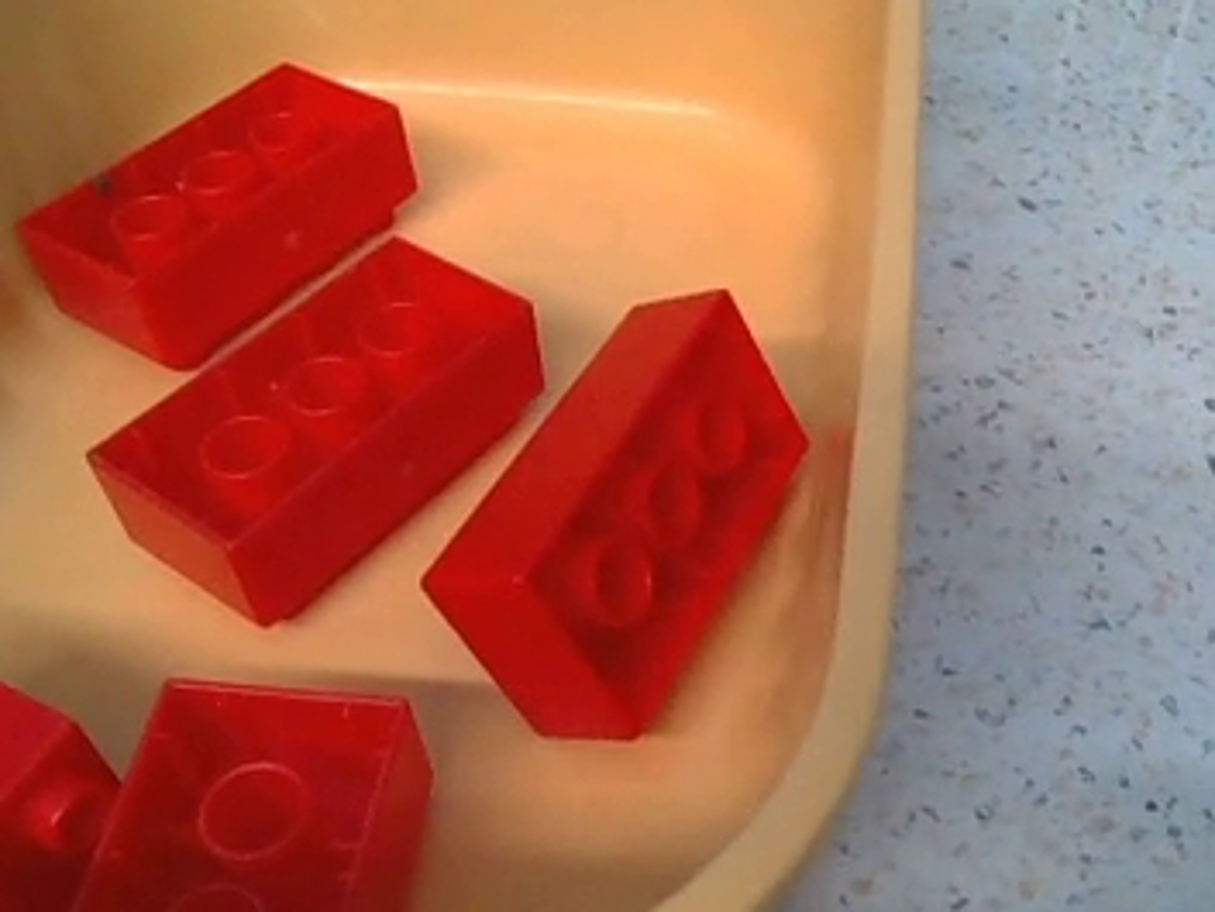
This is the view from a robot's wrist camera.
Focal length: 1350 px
**Question:** Gust hitting the red lego located at <283, 459> on its centre-facing side: would it move left or right in the photo?
**Answer:** Left

**Question:** If you swept your gaze across the photo from one side edge to the other, which edge, right or left, should you start from to reach the red lego located at <283, 459> as early as possible?
**Answer:** Left

